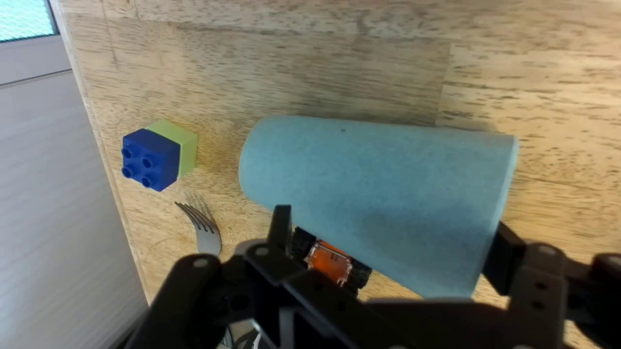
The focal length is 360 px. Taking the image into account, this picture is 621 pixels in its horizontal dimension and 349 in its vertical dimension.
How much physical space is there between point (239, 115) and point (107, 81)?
4.41 inches

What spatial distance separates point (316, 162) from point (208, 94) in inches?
4.46

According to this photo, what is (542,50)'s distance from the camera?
0.547ft

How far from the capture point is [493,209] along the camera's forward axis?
124 mm

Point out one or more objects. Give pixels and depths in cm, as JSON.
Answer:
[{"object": "fork", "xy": [208, 237], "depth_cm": 30.6}, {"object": "blue-green block", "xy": [153, 158], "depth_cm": 23.5}, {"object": "orange toy car", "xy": [330, 264], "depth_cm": 21.7}]

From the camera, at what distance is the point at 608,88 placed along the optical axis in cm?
16.5

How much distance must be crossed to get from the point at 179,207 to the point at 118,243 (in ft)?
5.05

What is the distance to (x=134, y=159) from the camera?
0.780 feet

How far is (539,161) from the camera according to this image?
190 millimetres

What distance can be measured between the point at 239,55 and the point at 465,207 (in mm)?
160

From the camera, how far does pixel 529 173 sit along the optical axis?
194 millimetres

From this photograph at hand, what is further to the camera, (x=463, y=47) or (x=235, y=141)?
(x=235, y=141)

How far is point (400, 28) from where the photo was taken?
18.2 cm

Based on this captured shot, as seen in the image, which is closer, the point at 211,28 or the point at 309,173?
the point at 309,173

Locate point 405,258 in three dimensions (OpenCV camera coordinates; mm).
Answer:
(37, 32, 143)

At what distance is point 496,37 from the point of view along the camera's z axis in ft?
0.56

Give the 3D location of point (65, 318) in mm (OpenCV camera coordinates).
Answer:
(-979, 559, 1410)
